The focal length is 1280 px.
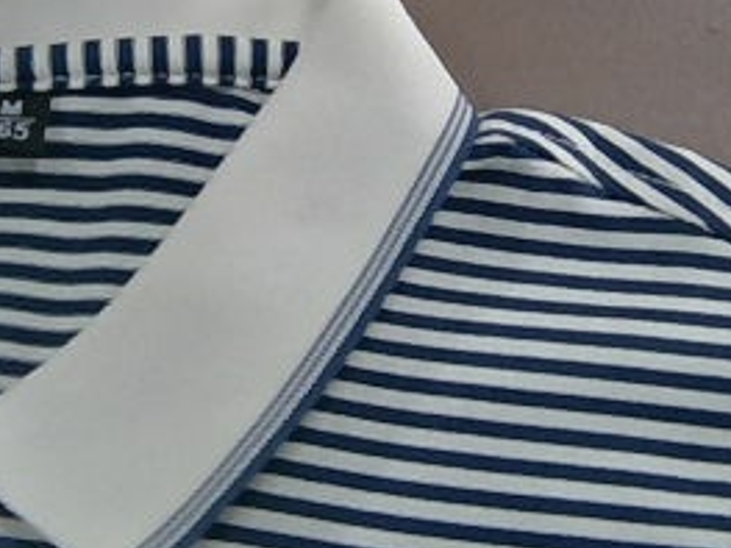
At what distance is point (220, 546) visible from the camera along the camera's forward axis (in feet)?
0.741

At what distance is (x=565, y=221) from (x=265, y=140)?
0.060 meters

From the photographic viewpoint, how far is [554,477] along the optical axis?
0.757 feet

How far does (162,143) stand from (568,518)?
0.340ft

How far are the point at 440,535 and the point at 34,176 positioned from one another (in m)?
0.104

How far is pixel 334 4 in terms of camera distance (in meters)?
0.254

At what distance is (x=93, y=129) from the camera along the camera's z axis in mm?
251

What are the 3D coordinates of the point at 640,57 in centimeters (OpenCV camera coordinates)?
(5.6, -4.4, 26.4)

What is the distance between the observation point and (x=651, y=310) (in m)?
0.241

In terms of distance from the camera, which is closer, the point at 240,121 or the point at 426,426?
the point at 426,426

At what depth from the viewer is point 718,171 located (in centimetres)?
24.9

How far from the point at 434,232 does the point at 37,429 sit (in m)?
0.082

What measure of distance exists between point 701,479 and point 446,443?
4.5 centimetres

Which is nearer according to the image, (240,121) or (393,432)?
(393,432)

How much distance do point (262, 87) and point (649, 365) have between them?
0.302 ft

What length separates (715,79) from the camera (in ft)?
0.859

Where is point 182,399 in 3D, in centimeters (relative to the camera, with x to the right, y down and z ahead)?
(-3.3, 2.2, 22.8)

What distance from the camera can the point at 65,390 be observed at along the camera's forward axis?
23.1 centimetres

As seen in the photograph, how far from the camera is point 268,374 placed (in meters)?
0.229

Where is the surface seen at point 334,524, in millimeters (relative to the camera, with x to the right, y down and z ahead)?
(-5, 44, 227)
